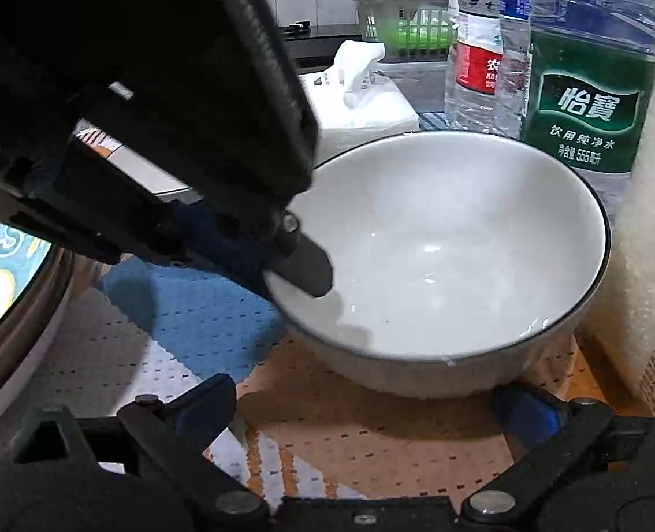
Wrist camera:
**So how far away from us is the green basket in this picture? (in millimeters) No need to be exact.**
341

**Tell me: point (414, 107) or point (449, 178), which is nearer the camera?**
point (449, 178)

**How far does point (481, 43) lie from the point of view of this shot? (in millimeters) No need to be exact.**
243

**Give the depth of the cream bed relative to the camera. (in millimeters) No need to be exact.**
Not in frame

